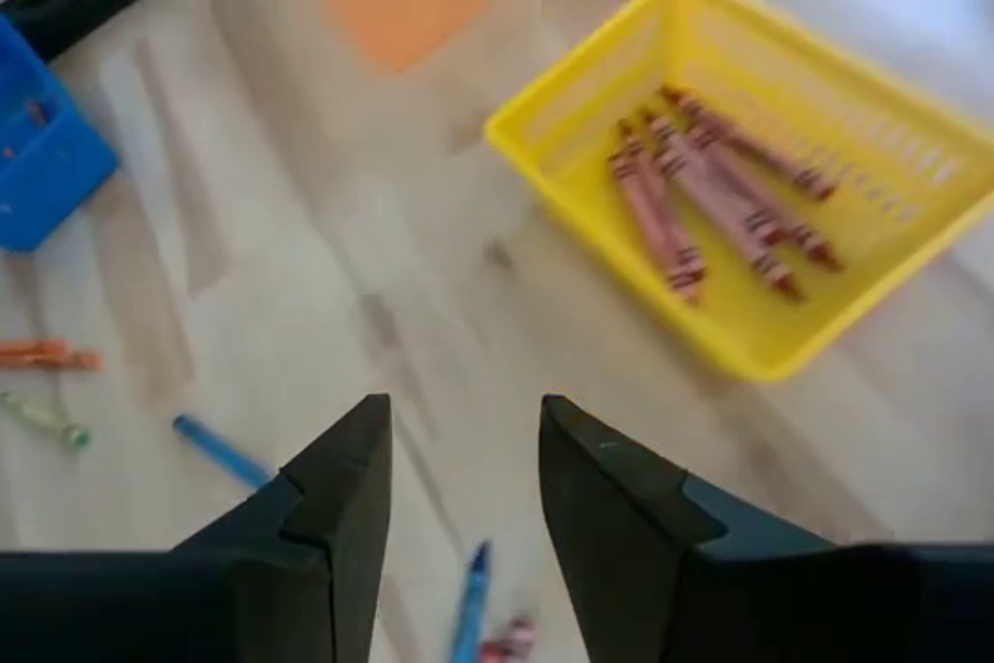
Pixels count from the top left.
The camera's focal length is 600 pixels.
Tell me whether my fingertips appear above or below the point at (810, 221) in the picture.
below
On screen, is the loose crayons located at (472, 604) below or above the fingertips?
below
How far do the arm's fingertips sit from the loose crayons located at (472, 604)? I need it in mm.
approximately 161 mm
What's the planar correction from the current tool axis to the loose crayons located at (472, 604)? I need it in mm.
right: 10 mm, then down: 133 mm
